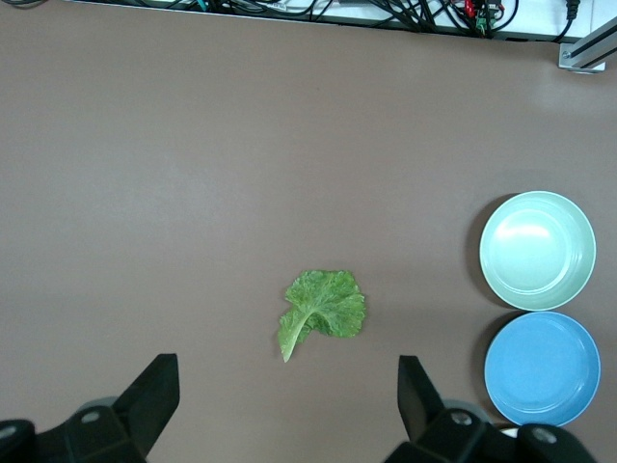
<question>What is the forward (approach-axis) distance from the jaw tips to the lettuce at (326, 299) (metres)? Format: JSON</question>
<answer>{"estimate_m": 0.440}</answer>
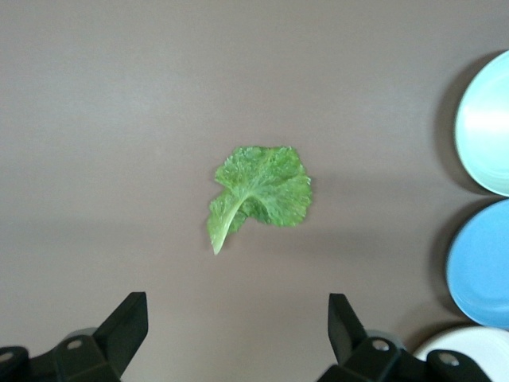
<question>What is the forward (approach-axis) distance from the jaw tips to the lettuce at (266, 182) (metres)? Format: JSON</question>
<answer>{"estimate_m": 0.259}</answer>
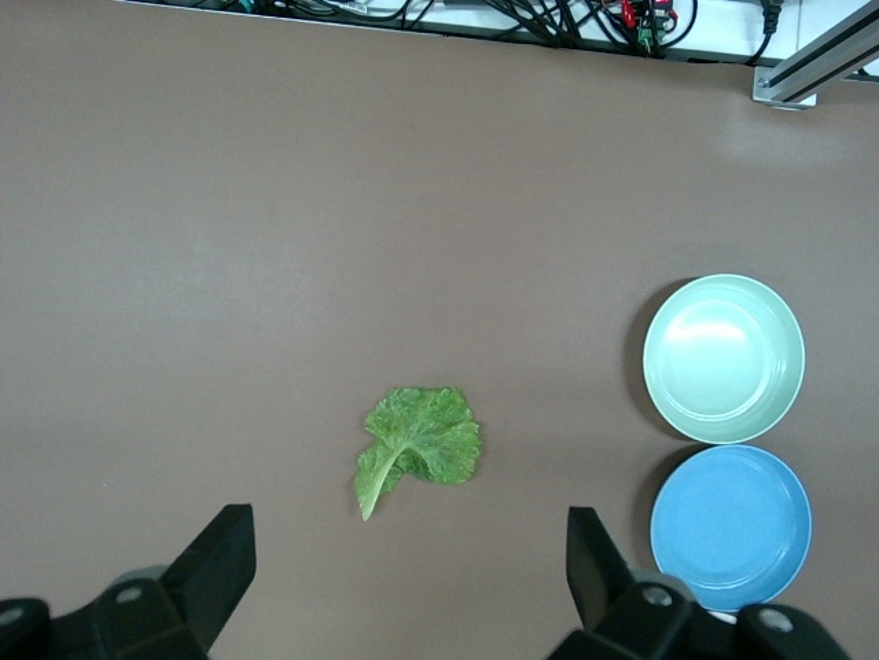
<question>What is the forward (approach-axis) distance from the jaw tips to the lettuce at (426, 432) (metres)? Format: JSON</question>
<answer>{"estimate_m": 0.433}</answer>
